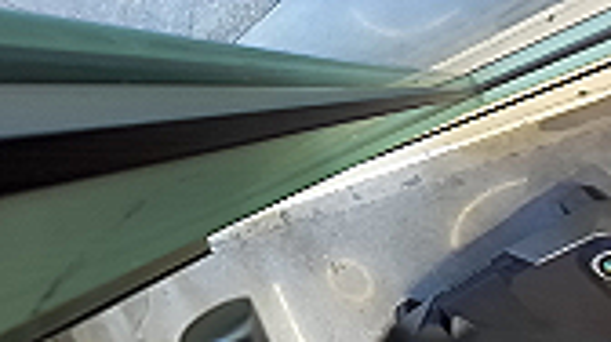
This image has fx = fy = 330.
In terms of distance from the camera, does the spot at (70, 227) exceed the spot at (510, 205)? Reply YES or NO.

NO

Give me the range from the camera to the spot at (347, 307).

46.0 inches

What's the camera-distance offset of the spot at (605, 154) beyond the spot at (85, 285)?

21.9 inches

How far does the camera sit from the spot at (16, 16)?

5.8 inches

